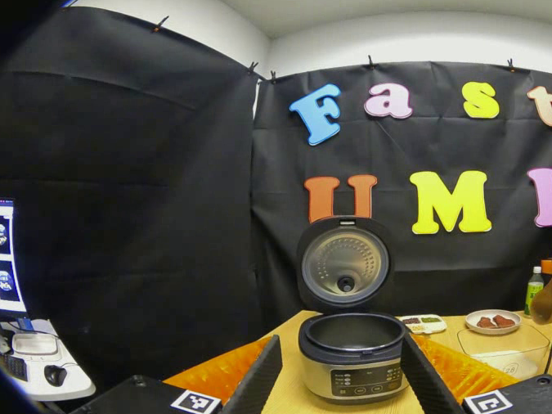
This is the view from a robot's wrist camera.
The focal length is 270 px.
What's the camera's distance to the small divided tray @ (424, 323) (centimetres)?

66.2 cm

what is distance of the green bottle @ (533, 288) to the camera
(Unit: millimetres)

488 mm

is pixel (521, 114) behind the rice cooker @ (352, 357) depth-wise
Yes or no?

Yes

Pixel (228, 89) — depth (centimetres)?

115.1 cm

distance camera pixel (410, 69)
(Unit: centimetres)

100.3 cm

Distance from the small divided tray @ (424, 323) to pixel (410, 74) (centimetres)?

125.7 cm

